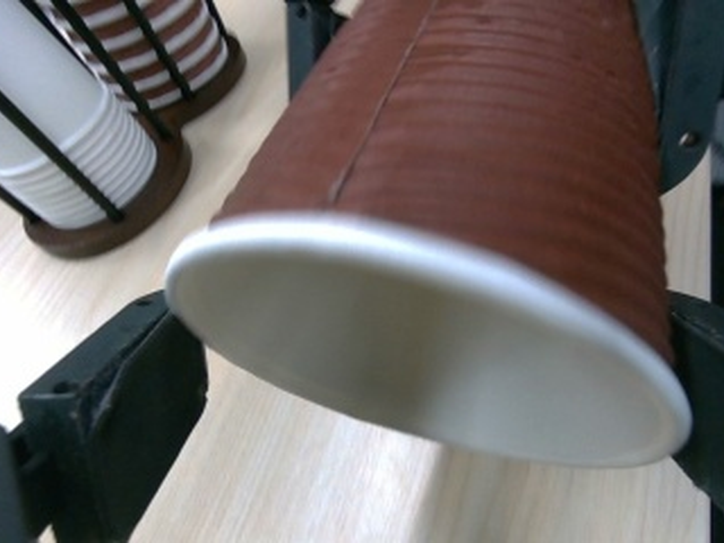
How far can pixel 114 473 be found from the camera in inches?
2.70

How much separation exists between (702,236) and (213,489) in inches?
8.17

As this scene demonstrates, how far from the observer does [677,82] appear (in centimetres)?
7.2

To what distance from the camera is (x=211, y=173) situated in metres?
0.293

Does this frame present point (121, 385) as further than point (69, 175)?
No

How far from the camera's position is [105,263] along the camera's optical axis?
27.5 cm

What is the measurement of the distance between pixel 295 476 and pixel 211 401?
0.052 metres

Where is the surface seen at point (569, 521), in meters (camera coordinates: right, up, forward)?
(0.062, -0.075, 0.145)

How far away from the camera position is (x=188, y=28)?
305 mm

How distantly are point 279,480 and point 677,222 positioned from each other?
7.11 inches

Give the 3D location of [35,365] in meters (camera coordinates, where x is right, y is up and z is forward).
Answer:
(-0.163, -0.047, 0.247)

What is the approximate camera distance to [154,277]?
0.846 feet

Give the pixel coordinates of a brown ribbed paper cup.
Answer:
(483, 145)

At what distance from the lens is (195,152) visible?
310 millimetres

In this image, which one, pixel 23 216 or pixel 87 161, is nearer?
pixel 87 161

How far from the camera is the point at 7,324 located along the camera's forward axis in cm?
27.1

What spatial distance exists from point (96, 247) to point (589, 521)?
0.872 ft
